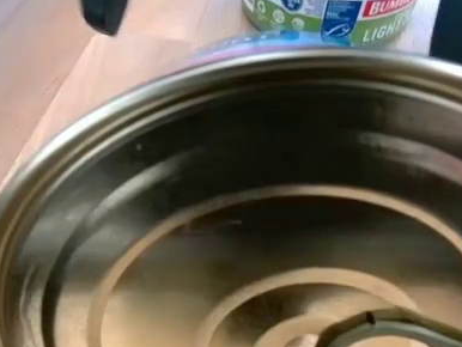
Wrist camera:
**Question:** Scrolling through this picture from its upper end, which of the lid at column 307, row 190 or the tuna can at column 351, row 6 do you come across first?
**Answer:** the tuna can

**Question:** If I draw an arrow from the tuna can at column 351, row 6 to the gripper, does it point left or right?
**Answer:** left

